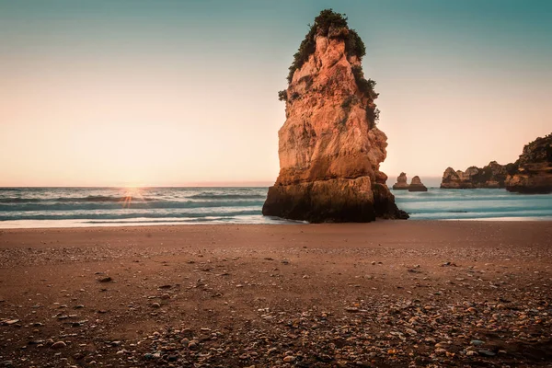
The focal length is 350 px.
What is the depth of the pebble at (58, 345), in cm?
449.6
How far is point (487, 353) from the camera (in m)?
4.262
